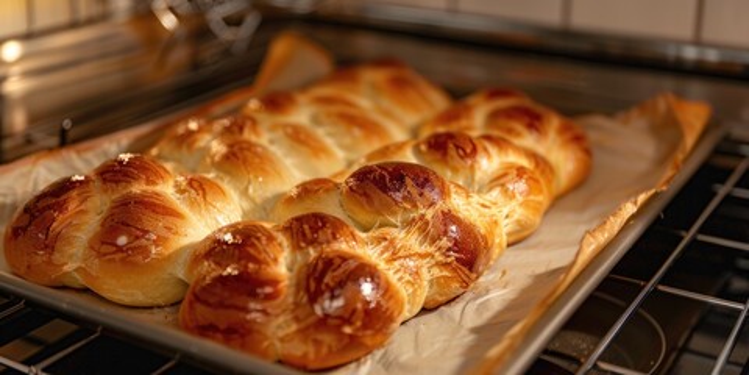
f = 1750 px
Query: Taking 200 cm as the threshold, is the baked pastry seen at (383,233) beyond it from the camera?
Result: no
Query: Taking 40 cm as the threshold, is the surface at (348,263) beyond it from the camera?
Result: yes
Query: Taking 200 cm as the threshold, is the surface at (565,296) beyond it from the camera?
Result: no
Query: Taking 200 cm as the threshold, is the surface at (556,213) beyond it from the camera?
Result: no
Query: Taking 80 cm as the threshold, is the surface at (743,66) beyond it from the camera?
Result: yes
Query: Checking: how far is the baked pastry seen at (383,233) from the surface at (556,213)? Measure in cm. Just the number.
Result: 19.2
